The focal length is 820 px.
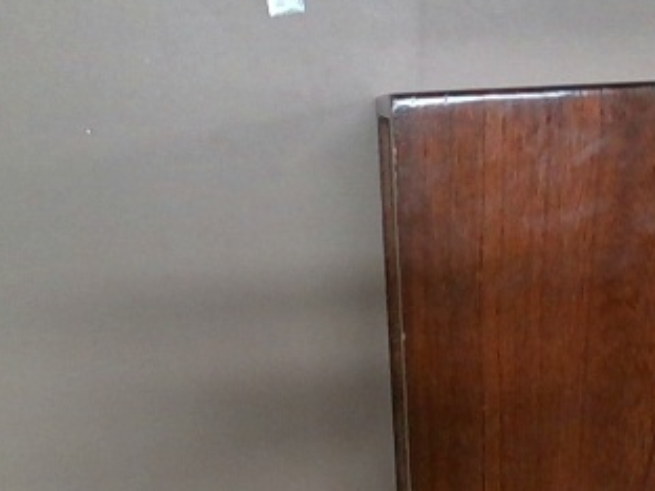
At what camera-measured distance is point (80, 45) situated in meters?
0.56

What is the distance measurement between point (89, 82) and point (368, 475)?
347 millimetres

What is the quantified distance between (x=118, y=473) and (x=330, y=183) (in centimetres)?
26.7

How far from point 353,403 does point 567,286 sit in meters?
0.26

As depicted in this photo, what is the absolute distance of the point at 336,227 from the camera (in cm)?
58.3

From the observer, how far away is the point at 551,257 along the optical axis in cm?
37.4

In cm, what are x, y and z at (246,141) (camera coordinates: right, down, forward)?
(-5.6, -7.2, 57.4)

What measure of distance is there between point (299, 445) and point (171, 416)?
9.7 cm

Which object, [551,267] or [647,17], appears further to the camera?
[647,17]

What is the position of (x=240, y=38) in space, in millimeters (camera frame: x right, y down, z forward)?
(-59, -141, 562)

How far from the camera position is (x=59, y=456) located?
0.61m

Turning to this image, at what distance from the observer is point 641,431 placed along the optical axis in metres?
0.39

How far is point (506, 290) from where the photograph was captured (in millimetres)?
377

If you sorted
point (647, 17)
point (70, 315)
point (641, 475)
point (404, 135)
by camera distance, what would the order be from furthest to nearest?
1. point (70, 315)
2. point (647, 17)
3. point (641, 475)
4. point (404, 135)

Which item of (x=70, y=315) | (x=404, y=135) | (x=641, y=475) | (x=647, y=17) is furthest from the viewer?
(x=70, y=315)

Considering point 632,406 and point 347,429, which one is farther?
point 347,429

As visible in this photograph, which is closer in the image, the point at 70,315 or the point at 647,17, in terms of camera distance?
the point at 647,17

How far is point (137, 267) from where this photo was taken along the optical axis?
1.930 ft

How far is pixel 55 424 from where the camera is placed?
0.61 m

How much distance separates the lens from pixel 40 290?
59.2 cm

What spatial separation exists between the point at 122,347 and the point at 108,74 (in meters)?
0.19

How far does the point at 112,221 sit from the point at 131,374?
0.369 feet

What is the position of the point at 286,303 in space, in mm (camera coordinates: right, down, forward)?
(-29, 42, 591)
